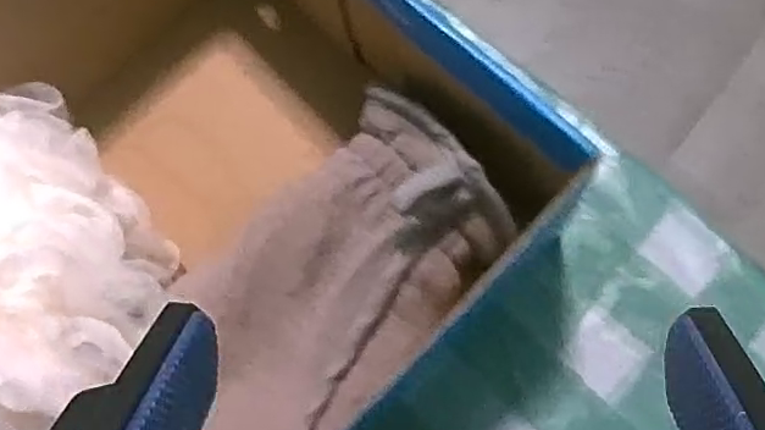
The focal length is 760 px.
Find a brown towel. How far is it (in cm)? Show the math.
Location: (333, 287)
Endpoints: (226, 258), (373, 403)
Size in pixels = √((373 − 226)² + (403 − 258)²) = 206 px
Physical size ≈ 7.9 cm
Depth = focal length × physical size / size in pixels = 760 × 7.9 / 206 = 29.1 cm
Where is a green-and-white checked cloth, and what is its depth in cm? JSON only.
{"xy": [543, 386], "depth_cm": 30.2}
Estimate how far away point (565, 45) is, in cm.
110.4
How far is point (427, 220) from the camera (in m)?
0.277
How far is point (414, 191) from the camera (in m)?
0.261
